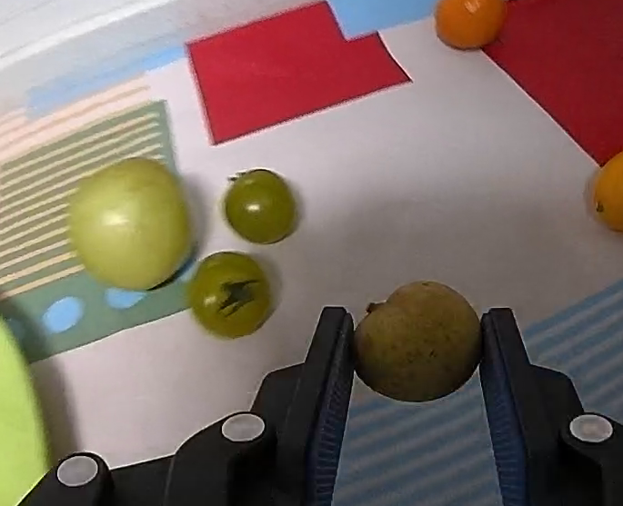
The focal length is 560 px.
Looking through the camera, the point at <361, 471> is about 6.4 in away.
Relative to the camera, the point at <492, 498> sits at a depth of 5.9 in.
The point at <225, 484> has a depth from the camera of 2.9 in.
The estimated depth of the point at <254, 442> from the camera is 3.2 in.
The point at <206, 61> appears at a camera distance of 11.7 in.
Measured in 3D, the distance from the point at <492, 498> to the point at <361, 471> is 1.6 in.
